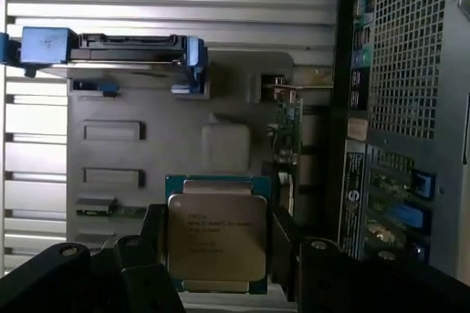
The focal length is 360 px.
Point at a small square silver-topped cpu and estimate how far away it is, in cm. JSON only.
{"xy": [216, 231], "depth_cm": 13.6}
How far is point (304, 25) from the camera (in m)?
0.347
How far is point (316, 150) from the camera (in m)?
0.351
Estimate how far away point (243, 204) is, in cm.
13.7
